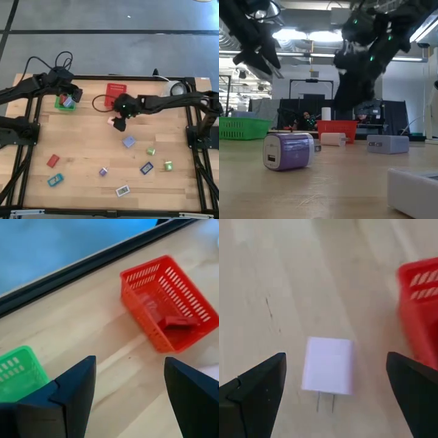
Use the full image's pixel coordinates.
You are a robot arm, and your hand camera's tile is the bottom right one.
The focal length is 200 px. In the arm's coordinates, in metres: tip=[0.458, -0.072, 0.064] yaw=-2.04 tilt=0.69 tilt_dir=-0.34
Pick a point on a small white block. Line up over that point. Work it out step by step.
Small white block: at (328, 365)
Going straight down, the gripper lands at: (340, 370)
Offset right in the picture ≈ -0.010 m
Offset up in the picture ≈ 0.004 m
Picture right, in the arm's axes = (cos(yaw), sin(yaw)) = (cos(-2.04), sin(-2.04)) = (-0.452, -0.892)
Picture up, in the arm's axes = (-sin(yaw), cos(yaw)) = (0.892, -0.452)
Move = offset right · picture right + offset up · picture up = -0.010 · (-0.452, -0.892) + 0.004 · (0.892, -0.452) = (0.008, 0.007) m
Target = tip + move = (0.458, -0.072) + (0.008, 0.007) = (0.466, -0.065) m
Length of the move = √(0.008² + 0.007²) = 0.011 m
Lined up to begin with (within 0.02 m)? 0.011 < 0.02, so yes
